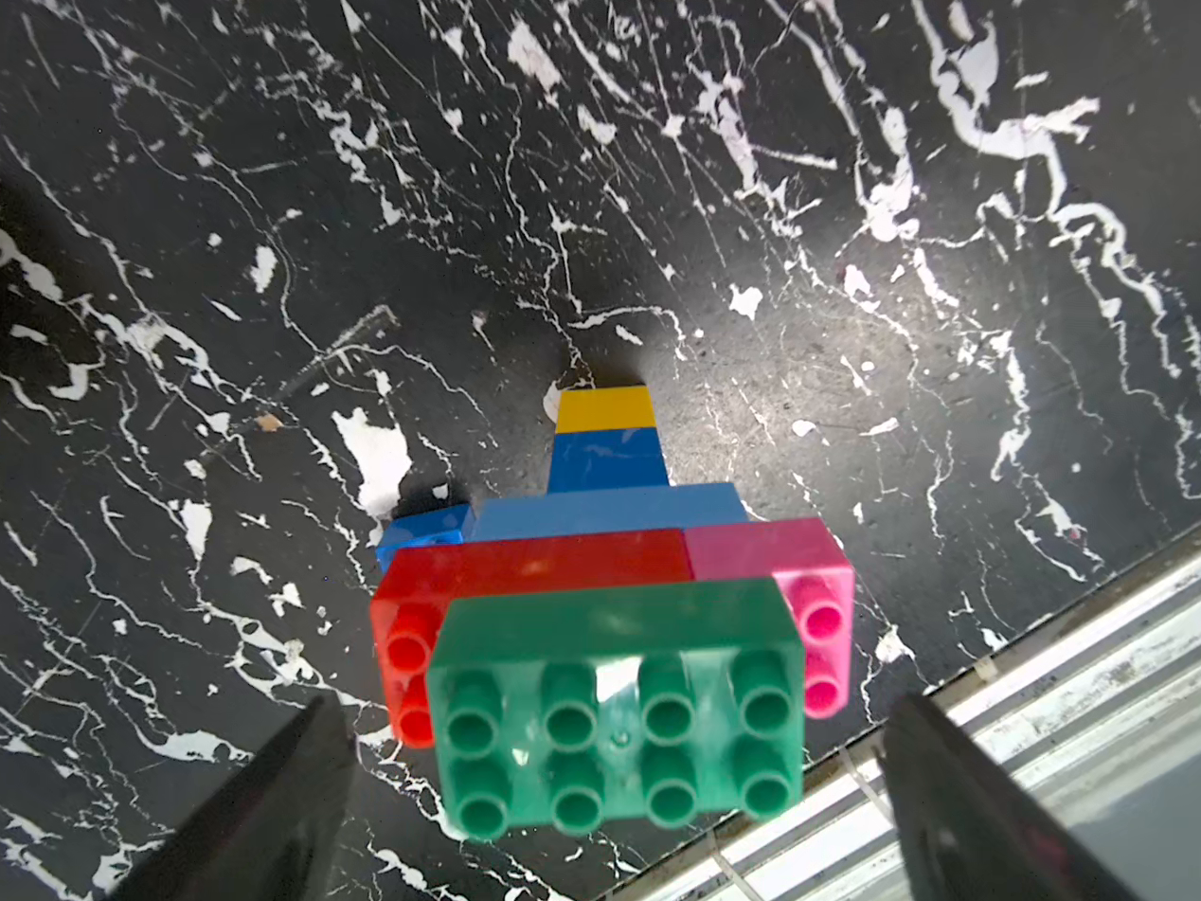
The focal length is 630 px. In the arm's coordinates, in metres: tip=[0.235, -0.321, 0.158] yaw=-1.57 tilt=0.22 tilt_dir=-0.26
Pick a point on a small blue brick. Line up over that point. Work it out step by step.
Small blue brick: pixel (615, 458)
Going straight down, the gripper lands at: (620, 690)
Error right in the image ~ 0.003 m
Error up in the image ~ 0.003 m
Image right, in the arm's axes = (cos(yaw), sin(yaw)) = (cos(-1.57), sin(-1.57)) = (0.001, -1.000)
Image up, in the arm's axes = (-sin(yaw), cos(yaw)) = (1.000, 0.001)
Move = error right * image right + error up * image up = 0.003 * (0.001, -1.000) + 0.003 * (1.000, 0.001) = (0.003, -0.003) m
New position = tip + move = (0.235, -0.321) + (0.003, -0.003) = (0.238, -0.324) m
Distance to move = sqrt(0.003**2 + (-0.003)**2) = 0.004 m
Lined up already (within 0.02 m)? 0.004 < 0.02, so yes
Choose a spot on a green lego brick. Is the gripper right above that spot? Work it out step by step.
Green lego brick: pixel (615, 702)
Going straight down, the gripper lands at: (620, 690)
Error right in the image ~ -0.001 m
Error up in the image ~ -0.002 m
Image right, in the arm's axes = (cos(yaw), sin(yaw)) = (cos(-1.57), sin(-1.57)) = (0.001, -1.000)
Image up, in the arm's axes = (-sin(yaw), cos(yaw)) = (1.000, 0.001)
Move = error right * image right + error up * image up = -0.001 * (0.001, -1.000) + (-0.002) * (1.000, 0.001) = (-0.002, 0.001) m
New position = tip + move = (0.235, -0.321) + (-0.002, 0.001) = (0.233, -0.320) m
Distance to move = sqrt((-0.002)**2 + 0.001**2) = 0.002 m
Lined up (within 0.02 m)? 0.002 < 0.02, so yes
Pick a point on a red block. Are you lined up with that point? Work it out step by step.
Red block: pixel (431, 576)
Going straight down, the gripper lands at: (620, 690)
Error right in the image ~ -0.037 m
Error up in the image ~ 0.004 m
Image right, in the arm's axes = (cos(yaw), sin(yaw)) = (cos(-1.57), sin(-1.57)) = (0.001, -1.000)
Image up, in the arm's axes = (-sin(yaw), cos(yaw)) = (1.000, 0.001)
Move = error right * image right + error up * image up = -0.037 * (0.001, -1.000) + 0.004 * (1.000, 0.001) = (0.004, 0.037) m
New position = tip + move = (0.235, -0.321) + (0.004, 0.037) = (0.239, -0.284) m
Distance to move = sqrt(0.004**2 + 0.037**2) = 0.037 m
Lined up (within 0.02 m)? 0.037 >= 0.02, so no
